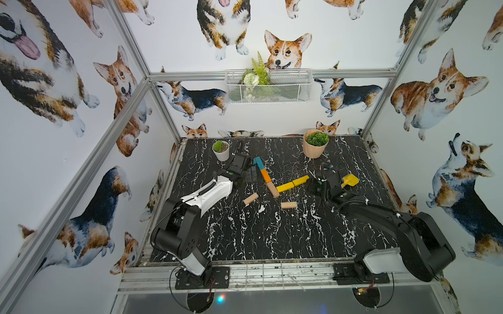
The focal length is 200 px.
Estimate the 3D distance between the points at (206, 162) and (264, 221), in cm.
48.4
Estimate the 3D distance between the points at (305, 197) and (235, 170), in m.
0.433
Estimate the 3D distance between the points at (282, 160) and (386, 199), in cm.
56.0
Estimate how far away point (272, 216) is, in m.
0.916
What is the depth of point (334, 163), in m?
1.115
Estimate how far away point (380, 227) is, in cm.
53.1
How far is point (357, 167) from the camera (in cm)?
109.4
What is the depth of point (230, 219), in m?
0.908
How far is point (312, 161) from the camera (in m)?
1.124
